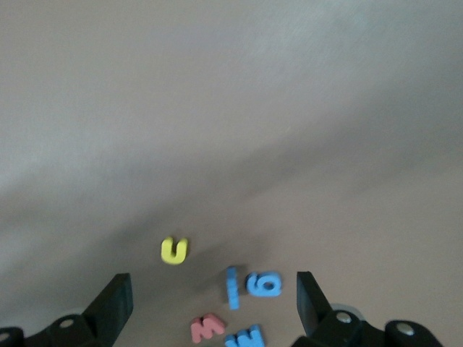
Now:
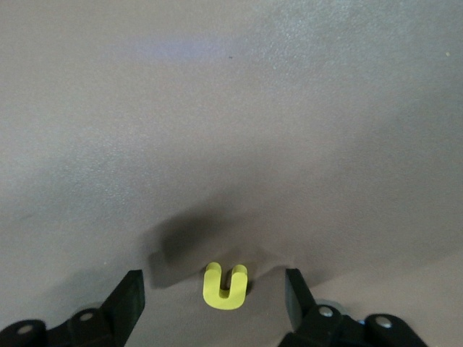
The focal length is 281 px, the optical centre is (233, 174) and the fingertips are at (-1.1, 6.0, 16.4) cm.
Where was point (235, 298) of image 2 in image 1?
[180, 257]
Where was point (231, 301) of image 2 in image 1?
[178, 258]
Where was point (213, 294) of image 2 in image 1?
[167, 255]
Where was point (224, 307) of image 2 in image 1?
[173, 262]
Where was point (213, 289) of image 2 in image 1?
[167, 252]
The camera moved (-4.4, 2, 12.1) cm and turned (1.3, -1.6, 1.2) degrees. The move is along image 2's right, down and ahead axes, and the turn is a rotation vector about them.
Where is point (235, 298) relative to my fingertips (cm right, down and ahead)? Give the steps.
Match in image 1: (180, 257)
Lens distortion: small
Corrected for the turn = (180, 257) rotated by (-1.3, 1.6, -1.2) degrees = (190, 265)
Shift in x = 190 - 235 = -45 px
Pixels from centre = 190 - 233 = -43 px
Depth = (focal length * move right - pixels from centre * move ahead) / shift = (281 * (-4.4) - (-43) * 12.1) / (-45) = (-1236.4 - (-520.3)) / (-45) = -716.1 / (-45) = 15.9 cm
Right of the camera = (x - centre x) * depth / focal length = (235 - 233) * 15.9 / 281 = 0.1 cm
Down from the camera = (y - centre y) * depth / focal length = (298 - 174) * 15.9 / 281 = 7.0 cm
From the fingertips = (right, down, depth) - fingertips = (0.1, 7.0, 15.9) - (-1.1, 6.0, 16.4) = (1.2, 1.0, -0.5) cm
Between the fingers? maybe
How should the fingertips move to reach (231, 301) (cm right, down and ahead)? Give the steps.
Match in image 1: (178, 258)
Lens distortion: small
Corrected for the turn = (178, 258) rotated by (-1.3, 1.6, -1.2) degrees = (188, 266)
Shift in x = 188 - 231 = -43 px
Pixels from centre = 188 - 233 = -45 px
Depth = (focal length * move right - pixels from centre * move ahead) / shift = (281 * (-4.4) - (-45) * 12.1) / (-43) = (-1236.4 - (-544.5)) / (-43) = -691.9 / (-43) = 16.1 cm
Right of the camera = (x - centre x) * depth / focal length = (231 - 233) * 16.1 / 281 = -0.1 cm
Down from the camera = (y - centre y) * depth / focal length = (301 - 174) * 16.1 / 281 = 7.3 cm
From the fingertips = (right, down, depth) - fingertips = (-0.1, 7.3, 16.1) - (-1.1, 6.0, 16.4) = (1.0, 1.3, -0.3) cm
Between the fingers? maybe
